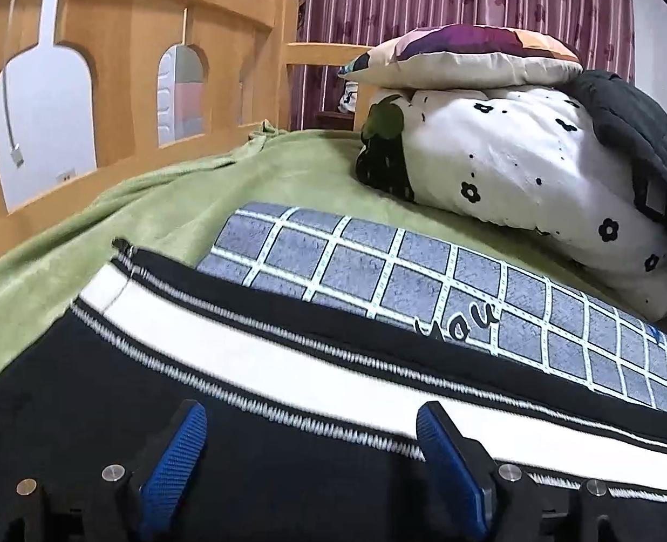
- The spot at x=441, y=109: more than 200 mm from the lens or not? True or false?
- true
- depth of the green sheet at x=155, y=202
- approximately 327 mm
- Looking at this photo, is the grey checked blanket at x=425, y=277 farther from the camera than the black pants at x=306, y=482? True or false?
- true
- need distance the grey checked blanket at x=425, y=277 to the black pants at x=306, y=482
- approximately 157 mm
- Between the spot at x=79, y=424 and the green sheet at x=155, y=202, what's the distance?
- approximately 281 mm
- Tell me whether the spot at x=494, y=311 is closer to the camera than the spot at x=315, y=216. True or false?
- true
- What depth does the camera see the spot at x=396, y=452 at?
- approximately 118 mm
